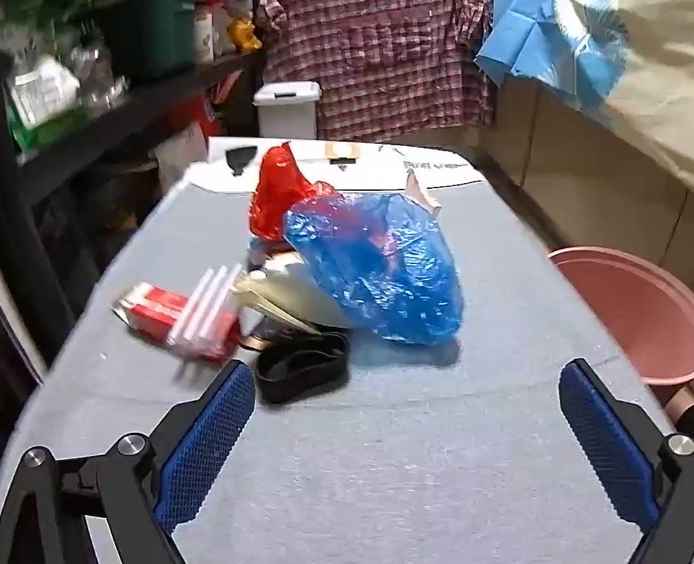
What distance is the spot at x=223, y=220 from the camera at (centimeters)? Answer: 46.2 cm
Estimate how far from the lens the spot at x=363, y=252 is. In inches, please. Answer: 10.9 in
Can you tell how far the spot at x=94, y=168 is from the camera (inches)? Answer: 22.7 in
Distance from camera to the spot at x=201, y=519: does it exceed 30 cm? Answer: No
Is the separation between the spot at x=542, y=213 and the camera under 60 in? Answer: Yes
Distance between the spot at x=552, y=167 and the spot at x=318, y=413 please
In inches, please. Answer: 36.1 in
